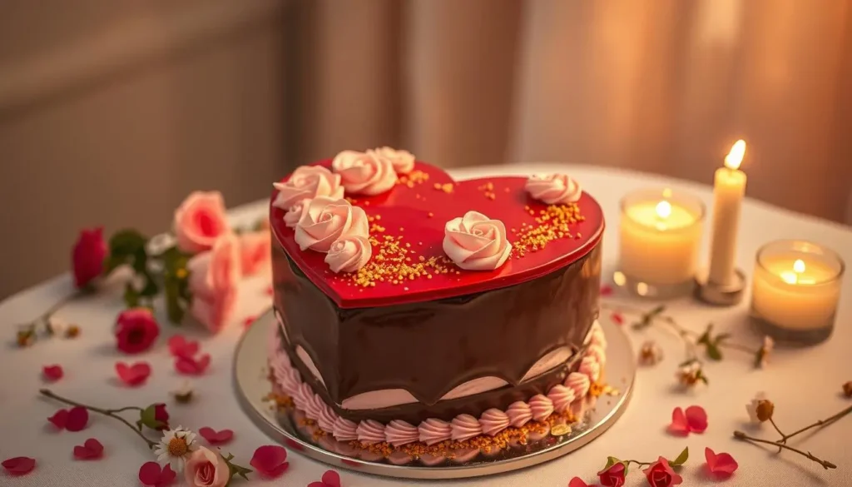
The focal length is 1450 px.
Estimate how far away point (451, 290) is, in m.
0.84
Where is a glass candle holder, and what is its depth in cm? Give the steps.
Pixel: (660, 242)
Edge pixels: (651, 297), (666, 188)
Size in the image = √((666 − 651)² + (297 − 188)²) = 110 px
True size ≈ 7.9 cm
Depth = focal length × true size ÷ size in the image = 1450 × 7.9 ÷ 110 = 104.1 cm
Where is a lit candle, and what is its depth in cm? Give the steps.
Pixel: (728, 215)
Edge pixels: (719, 283), (736, 141)
Size in the image = √((736 − 719)² + (283 − 141)²) = 143 px
True size ≈ 9.9 cm
Depth = focal length × true size ÷ size in the image = 1450 × 9.9 ÷ 143 = 100.4 cm
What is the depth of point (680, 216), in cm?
107.0
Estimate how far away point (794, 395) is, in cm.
93.6
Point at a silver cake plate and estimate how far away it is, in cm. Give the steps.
Pixel: (547, 451)
Edge pixels: (240, 404), (618, 417)
Size in the image = √((618 − 240)² + (417 − 404)²) = 378 px
True size ≈ 23.9 cm
Depth = focal length × true size ÷ size in the image = 1450 × 23.9 ÷ 378 = 91.7 cm
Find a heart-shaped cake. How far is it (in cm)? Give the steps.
Pixel: (433, 302)
Edge pixels: (277, 294), (596, 310)
Size in the image = √((596 − 277)² + (310 − 294)²) = 319 px
True size ≈ 19.4 cm
Depth = focal length × true size ÷ size in the image = 1450 × 19.4 ÷ 319 = 88.2 cm
